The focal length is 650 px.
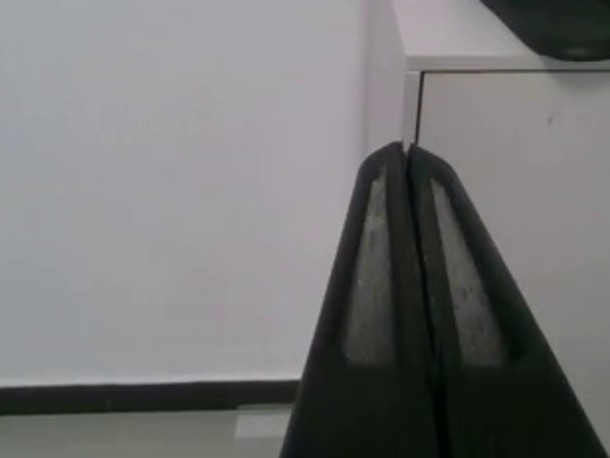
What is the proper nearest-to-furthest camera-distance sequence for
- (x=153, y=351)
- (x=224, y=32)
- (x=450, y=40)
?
1. (x=450, y=40)
2. (x=224, y=32)
3. (x=153, y=351)

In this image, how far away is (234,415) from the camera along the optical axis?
86.6cm

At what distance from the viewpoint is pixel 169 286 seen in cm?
73.2

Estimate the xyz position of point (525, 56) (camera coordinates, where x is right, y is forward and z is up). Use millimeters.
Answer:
(105, 298, 83)

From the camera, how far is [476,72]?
302 millimetres

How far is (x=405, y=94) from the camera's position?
0.31 meters

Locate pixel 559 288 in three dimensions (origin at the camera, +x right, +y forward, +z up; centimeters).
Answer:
(16.2, 40.6, -3.8)

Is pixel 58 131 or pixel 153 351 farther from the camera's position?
pixel 153 351

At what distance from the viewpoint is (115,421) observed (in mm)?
865

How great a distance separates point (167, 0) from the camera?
522 mm

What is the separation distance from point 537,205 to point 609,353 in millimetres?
165

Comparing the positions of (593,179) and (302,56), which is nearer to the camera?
(593,179)

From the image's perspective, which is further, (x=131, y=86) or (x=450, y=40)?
(x=131, y=86)

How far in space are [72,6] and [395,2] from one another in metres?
0.30

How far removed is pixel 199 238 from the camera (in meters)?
0.69

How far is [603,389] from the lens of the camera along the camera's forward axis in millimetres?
484

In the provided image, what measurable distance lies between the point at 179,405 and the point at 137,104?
0.44 meters

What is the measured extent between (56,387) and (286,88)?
51.3 centimetres

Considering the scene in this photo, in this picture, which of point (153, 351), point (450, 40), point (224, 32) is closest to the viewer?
point (450, 40)

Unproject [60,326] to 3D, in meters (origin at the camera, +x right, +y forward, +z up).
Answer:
(-0.284, 0.773, -0.111)

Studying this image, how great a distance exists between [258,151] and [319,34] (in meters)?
0.13

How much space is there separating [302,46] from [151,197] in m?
0.22

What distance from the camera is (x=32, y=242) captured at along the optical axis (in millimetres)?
689
